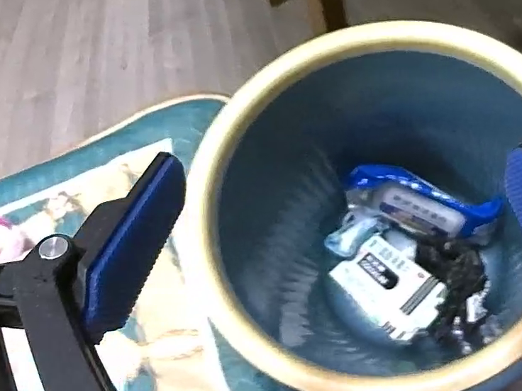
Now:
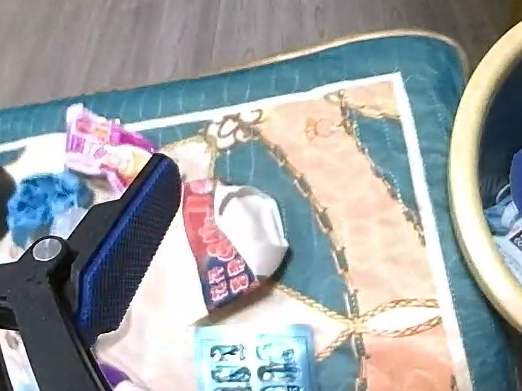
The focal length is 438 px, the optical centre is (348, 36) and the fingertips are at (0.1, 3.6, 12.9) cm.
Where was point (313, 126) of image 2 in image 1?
[111, 192]
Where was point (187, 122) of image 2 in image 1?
[34, 202]
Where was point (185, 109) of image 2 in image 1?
[32, 191]
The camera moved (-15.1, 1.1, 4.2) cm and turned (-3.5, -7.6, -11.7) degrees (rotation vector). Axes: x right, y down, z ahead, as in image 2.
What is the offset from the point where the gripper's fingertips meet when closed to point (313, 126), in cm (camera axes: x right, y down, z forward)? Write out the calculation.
In image 1: (111, 192)
Lens distortion: too large to triangulate
Estimated depth ≈ 29.9 cm
Right of the camera = (x - centre x) · depth / focal length = (313 - 348) · 29.9 / 438 = -2.4 cm
Down from the camera = (y - centre y) · depth / focal length = (126 - 36) · 29.9 / 438 = 6.1 cm
Offset = (right, down, depth) - fingertips = (-2.4, 6.1, 29.9) - (0.1, 3.6, 12.9) = (-2.5, 2.5, 17.0) cm
Between the fingers? no
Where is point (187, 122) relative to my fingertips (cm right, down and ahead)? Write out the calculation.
In image 1: (34, 202)
Lens distortion: too large to triangulate
Estimated depth ≈ 31.7 cm
Right of the camera ≈ -12.4 cm
Down from the camera ≈ 6.6 cm
Offset = (right, down, depth) - fingertips = (-12.4, 6.6, 31.7) - (0.1, 3.6, 12.9) = (-12.5, 3.0, 18.8) cm
Between the fingers? no
